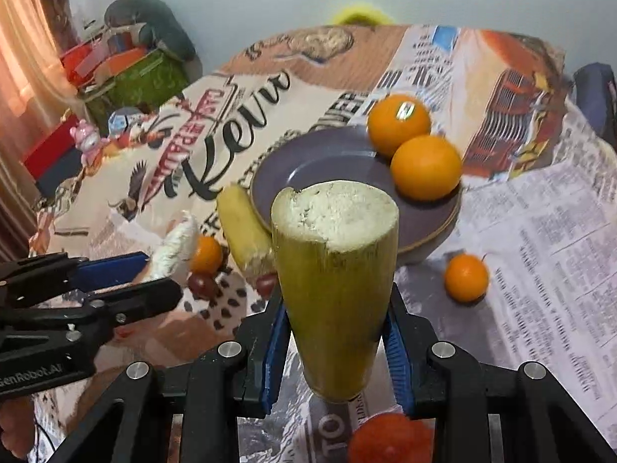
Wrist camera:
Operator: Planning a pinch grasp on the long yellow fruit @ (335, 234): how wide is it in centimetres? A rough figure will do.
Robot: 3 cm
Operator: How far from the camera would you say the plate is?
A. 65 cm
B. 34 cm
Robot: B.
